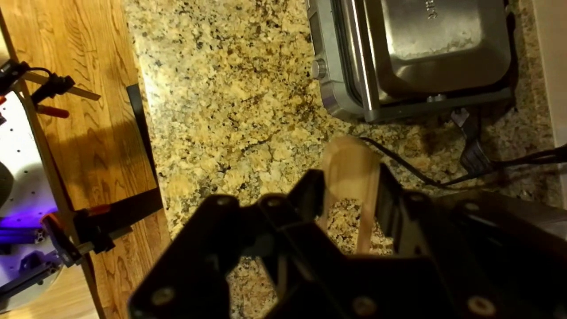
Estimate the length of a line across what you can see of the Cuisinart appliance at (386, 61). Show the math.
Actual size ≈ 28.5 cm
Edge pixels: (313, 61), (510, 61)
Size in pixels = 510 - 313 = 197 px
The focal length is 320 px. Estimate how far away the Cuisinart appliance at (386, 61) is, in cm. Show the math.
Distance from the camera = focal length × actual size / size in pixels = 320 × 28.5 / 197 = 46.3 cm
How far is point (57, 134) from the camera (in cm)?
151.9
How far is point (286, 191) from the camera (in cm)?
60.0
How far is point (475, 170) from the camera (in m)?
0.490
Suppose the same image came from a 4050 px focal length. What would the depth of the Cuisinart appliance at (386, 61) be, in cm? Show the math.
Distance from the camera = focal length × actual size / size in pixels = 4050 × 28.5 / 197 = 585.9 cm
